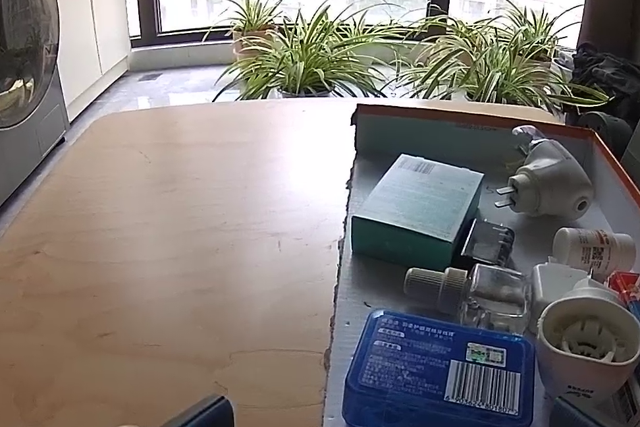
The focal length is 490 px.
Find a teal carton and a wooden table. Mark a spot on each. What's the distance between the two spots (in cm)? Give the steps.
Teal carton: pixel (418, 206), depth ≈ 32.5 cm
Wooden table: pixel (145, 246), depth ≈ 32.8 cm
Gap in the image plane ≈ 20.0 cm
Depth gap = 32.8 − 32.5 = 0.3 cm
Distance = √(gap in the image plane² + depth gap²) = √(20.0² + 0.3²) = 20.0 cm
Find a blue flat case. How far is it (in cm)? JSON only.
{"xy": [441, 373], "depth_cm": 22.3}
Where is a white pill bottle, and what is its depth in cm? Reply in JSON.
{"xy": [593, 246], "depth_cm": 31.3}
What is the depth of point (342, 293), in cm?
30.5
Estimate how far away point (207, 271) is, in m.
0.314
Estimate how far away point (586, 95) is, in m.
1.282
